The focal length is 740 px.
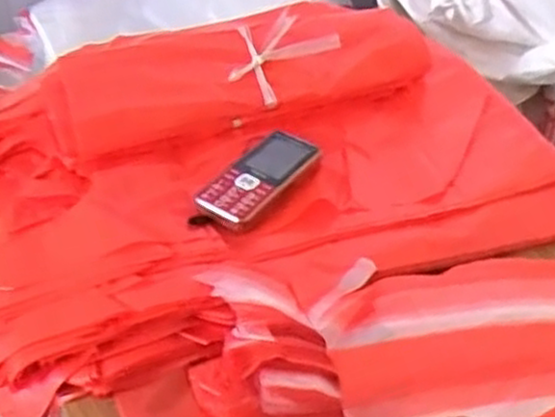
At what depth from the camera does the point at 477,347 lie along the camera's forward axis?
1.545 feet

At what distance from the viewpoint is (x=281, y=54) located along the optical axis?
71.3 cm

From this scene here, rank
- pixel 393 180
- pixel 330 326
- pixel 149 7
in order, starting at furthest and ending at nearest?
pixel 149 7
pixel 393 180
pixel 330 326

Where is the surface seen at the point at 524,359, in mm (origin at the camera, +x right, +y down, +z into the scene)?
(148, 90, 457)

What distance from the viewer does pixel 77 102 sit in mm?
652

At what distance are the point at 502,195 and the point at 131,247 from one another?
1.036 feet

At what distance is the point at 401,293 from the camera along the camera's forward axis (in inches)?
20.44

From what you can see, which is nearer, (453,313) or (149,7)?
(453,313)

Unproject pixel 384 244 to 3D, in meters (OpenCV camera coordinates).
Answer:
(0.085, 0.028, 0.596)

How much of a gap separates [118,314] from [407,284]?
204 millimetres

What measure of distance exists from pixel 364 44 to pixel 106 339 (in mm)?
387

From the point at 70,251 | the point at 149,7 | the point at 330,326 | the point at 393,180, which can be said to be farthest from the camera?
the point at 149,7

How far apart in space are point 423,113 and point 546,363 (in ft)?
1.097

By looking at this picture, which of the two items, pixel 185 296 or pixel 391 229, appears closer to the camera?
pixel 185 296

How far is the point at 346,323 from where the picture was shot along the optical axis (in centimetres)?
49.8

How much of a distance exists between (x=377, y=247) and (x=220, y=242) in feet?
0.408

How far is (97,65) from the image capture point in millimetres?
690

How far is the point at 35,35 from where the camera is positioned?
85.7 centimetres

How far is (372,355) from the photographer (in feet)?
1.588

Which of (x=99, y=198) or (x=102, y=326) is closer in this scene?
(x=102, y=326)

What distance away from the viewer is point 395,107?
2.397 ft

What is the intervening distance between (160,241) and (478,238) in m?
0.257

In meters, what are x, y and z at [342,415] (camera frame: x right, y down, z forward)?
(0.040, 0.127, 0.463)
